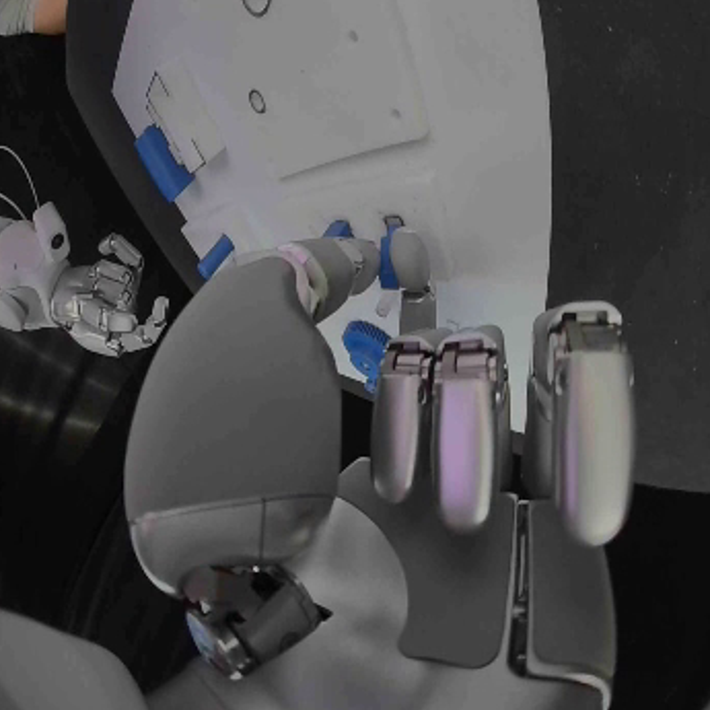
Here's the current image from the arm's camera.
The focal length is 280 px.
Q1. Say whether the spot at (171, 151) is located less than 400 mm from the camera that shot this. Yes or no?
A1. Yes

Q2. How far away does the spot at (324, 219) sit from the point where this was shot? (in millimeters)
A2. 162 mm

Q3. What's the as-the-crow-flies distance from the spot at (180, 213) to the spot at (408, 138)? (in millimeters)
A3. 342 mm

